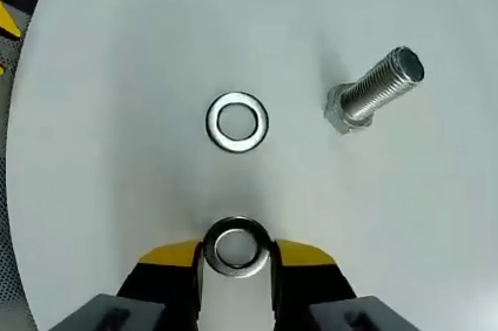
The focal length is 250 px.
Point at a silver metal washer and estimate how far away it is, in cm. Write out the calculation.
Pixel: (234, 146)
Opposite edges: (207, 122), (268, 122)
Size in the image = 268 - 207 = 61 px
True size ≈ 3.5 cm
Distance = focal length * true size / size in the image = 250 * 3.5 / 61 = 14.3 cm
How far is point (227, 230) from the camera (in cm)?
12.5
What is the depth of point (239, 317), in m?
0.116
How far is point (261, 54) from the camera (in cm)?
15.4
